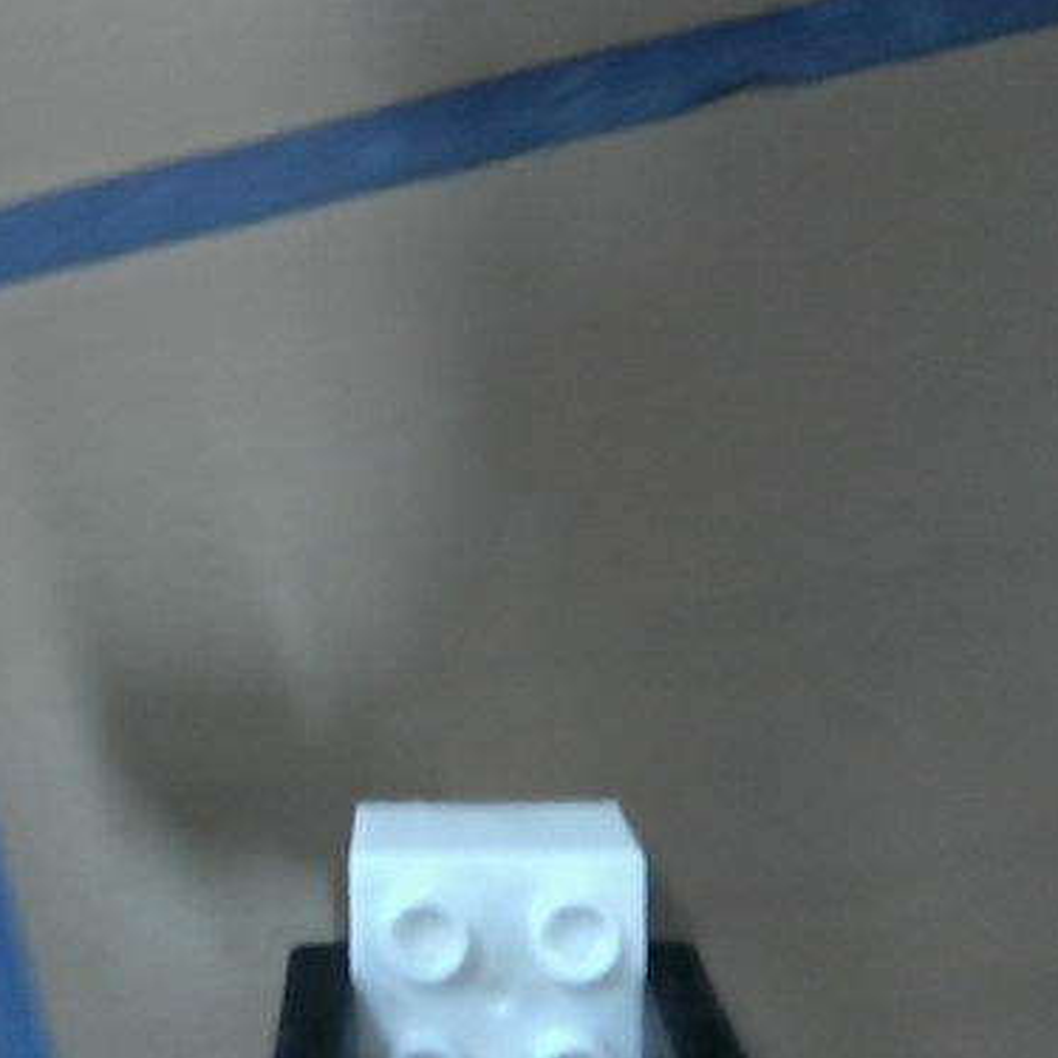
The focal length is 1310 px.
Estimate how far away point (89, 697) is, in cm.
19.1
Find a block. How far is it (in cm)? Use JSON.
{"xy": [499, 912], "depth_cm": 14.8}
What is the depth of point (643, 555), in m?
0.189
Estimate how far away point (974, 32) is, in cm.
18.3
